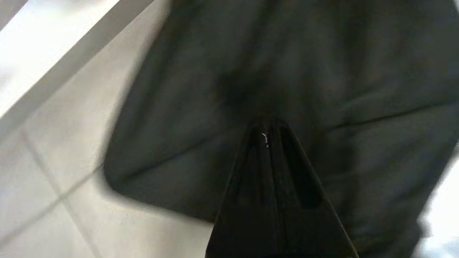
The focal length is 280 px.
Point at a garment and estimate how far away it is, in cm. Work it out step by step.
Location: (293, 63)
Opposite edges: (152, 44), (458, 142)
Apparent span = sqrt((458 - 152)**2 + (142 - 44)**2) = 321 px
Physical span ~ 29.1 cm
Distance = focal length * physical span / apparent span = 280 * 29.1 / 321 = 25.4 cm
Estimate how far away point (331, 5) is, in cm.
25.3
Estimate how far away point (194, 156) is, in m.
0.285
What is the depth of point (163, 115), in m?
0.288
